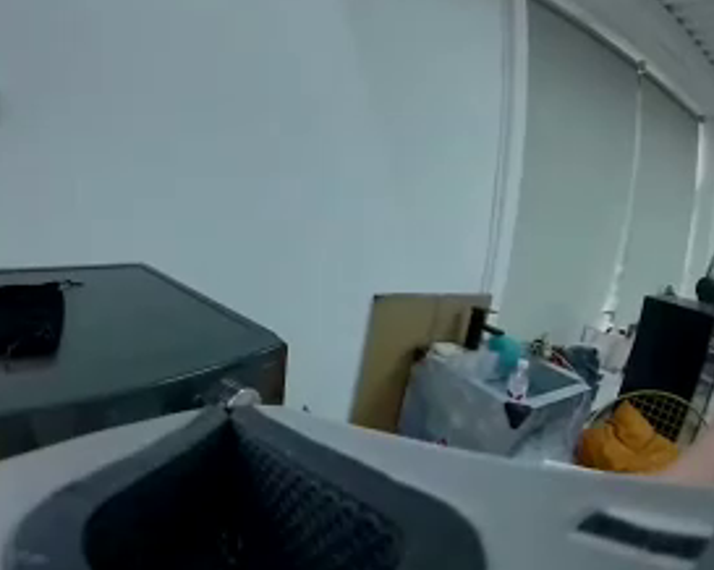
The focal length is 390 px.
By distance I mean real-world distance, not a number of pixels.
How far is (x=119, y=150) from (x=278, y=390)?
85.8 centimetres

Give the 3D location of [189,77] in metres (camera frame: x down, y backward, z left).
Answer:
(-0.614, -0.978, 0.466)

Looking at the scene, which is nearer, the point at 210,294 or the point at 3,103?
the point at 3,103

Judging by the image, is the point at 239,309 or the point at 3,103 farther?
the point at 239,309

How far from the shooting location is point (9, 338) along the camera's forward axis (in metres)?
0.35

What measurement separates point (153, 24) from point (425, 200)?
1159 mm

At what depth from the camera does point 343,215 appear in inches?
54.52

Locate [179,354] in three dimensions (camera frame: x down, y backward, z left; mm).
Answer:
(92, -455, 213)

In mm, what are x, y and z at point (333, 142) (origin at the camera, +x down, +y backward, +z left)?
(-477, -1289, 64)

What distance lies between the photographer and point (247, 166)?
1151mm

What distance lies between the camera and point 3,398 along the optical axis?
0.27 meters

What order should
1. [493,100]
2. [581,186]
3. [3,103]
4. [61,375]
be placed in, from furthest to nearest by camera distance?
[581,186], [493,100], [3,103], [61,375]

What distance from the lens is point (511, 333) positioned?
2.40m

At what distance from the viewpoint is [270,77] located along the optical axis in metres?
1.11

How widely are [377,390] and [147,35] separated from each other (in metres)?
1.55

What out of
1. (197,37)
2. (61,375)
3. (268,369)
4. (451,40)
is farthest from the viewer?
(451,40)

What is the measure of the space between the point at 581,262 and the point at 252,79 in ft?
8.14

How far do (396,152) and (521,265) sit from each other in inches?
47.41

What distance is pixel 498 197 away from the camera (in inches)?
70.18

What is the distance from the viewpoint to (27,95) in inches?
29.26

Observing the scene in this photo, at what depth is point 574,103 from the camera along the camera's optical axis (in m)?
2.25

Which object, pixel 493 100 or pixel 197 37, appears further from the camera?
pixel 493 100

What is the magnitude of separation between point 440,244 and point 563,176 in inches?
47.68
